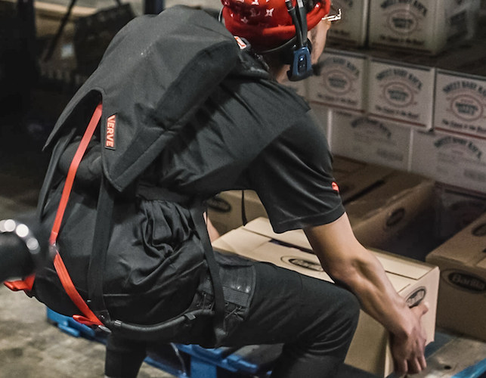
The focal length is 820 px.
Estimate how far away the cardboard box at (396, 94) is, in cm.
318.2
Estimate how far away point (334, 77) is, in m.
3.324
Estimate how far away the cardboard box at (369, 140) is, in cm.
349.8
